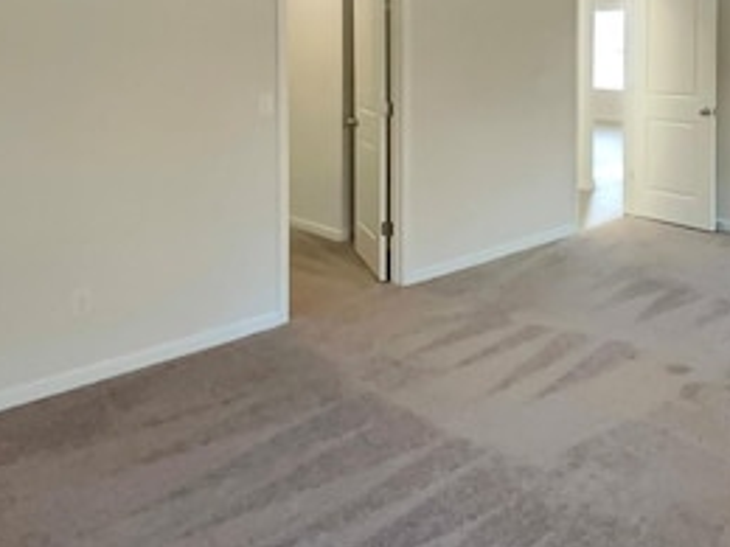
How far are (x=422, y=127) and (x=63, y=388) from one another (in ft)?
8.13

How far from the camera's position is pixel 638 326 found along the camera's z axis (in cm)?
451

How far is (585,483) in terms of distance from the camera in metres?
3.00

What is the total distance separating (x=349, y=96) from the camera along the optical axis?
626cm

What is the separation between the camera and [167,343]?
14.9 feet

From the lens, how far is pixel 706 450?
3.16 m

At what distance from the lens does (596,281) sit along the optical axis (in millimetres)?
5328

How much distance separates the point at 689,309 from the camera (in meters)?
4.72

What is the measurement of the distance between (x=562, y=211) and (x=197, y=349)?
3.04 meters

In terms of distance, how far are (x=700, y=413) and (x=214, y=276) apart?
2.48m

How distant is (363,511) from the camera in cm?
296

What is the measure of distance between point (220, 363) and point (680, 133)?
409 cm

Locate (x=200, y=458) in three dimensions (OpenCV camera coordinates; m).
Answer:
(-0.56, 0.66, 3.43)

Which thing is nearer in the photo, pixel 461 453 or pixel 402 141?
pixel 461 453

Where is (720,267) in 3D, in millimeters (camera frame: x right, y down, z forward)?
(2329, -33, 5500)

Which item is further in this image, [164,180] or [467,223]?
[467,223]

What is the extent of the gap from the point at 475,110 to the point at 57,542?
3.70 metres

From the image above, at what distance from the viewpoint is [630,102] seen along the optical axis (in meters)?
6.96

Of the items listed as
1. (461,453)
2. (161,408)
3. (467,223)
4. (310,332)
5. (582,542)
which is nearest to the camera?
(582,542)

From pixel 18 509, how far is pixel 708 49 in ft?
17.6

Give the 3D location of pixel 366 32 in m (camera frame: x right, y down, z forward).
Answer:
(0.03, -1.56, 5.66)

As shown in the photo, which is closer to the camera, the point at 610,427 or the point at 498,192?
the point at 610,427

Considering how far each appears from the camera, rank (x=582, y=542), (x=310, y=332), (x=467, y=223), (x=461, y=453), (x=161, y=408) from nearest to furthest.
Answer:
(x=582, y=542) < (x=461, y=453) < (x=161, y=408) < (x=310, y=332) < (x=467, y=223)
